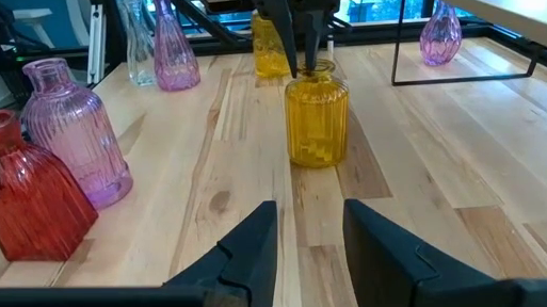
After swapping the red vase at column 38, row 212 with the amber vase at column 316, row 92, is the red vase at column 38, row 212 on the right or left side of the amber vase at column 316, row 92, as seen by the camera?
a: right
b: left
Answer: a: right
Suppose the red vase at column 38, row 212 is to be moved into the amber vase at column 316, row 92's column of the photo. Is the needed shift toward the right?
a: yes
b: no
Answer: a: yes
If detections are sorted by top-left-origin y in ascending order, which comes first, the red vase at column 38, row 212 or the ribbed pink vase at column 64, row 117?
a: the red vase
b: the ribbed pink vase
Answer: b: the ribbed pink vase
